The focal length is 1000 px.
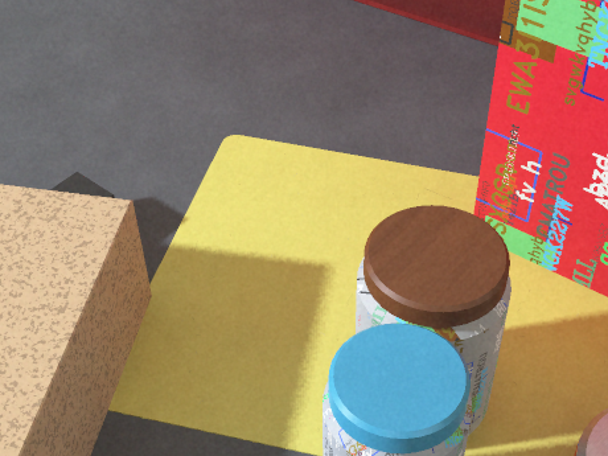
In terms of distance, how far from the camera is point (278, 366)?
0.569 metres

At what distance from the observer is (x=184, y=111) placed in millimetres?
733

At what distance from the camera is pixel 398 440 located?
39.1 cm

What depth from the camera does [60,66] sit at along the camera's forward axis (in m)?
0.772

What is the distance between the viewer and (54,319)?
19.39 inches

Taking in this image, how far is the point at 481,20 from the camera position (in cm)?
75.3

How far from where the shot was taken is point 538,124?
0.553m

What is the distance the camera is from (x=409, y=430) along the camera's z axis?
390 mm
